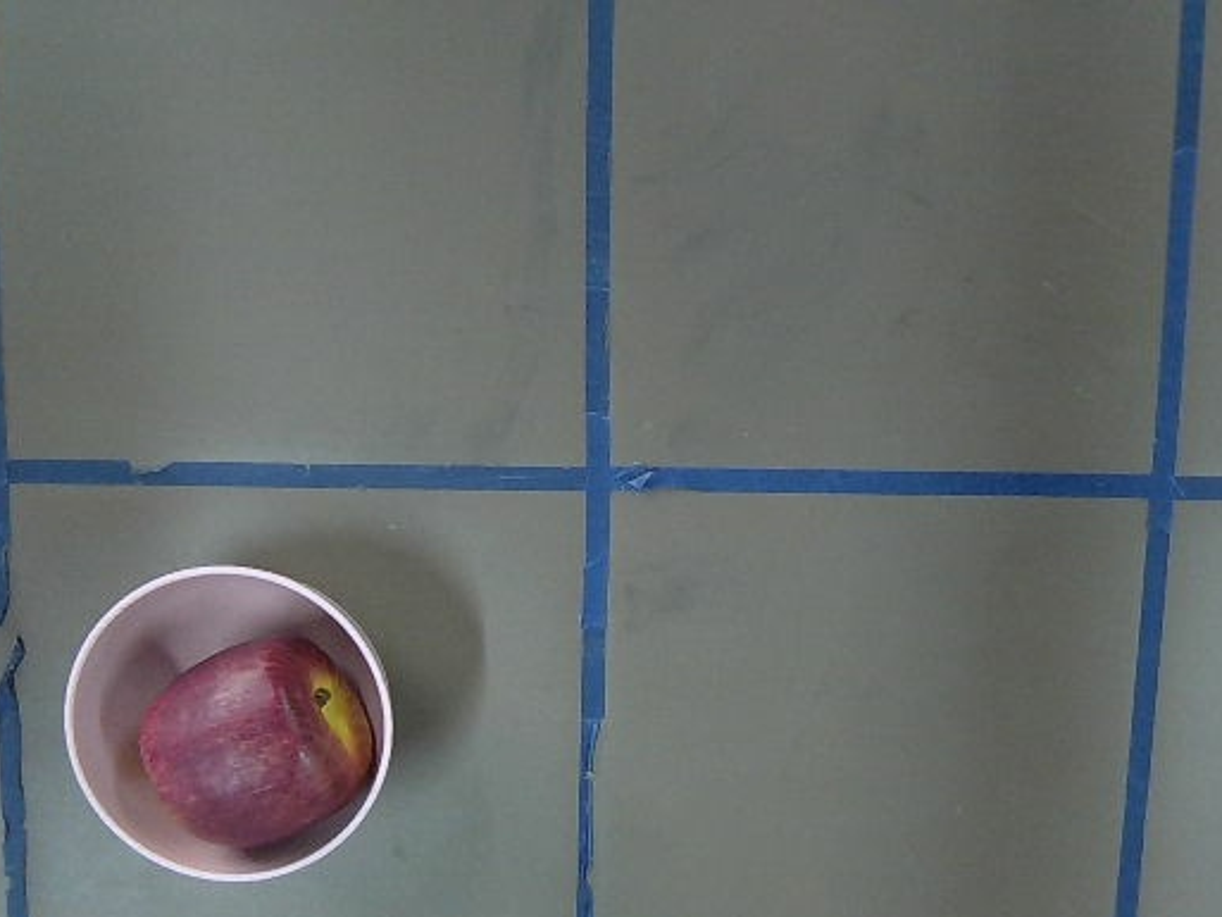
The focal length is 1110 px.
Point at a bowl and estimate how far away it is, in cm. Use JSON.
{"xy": [191, 613], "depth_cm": 44.1}
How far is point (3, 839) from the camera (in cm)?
46.8
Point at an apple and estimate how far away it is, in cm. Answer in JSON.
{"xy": [256, 744], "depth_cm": 38.9}
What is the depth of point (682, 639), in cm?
46.5
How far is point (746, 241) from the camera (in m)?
0.444
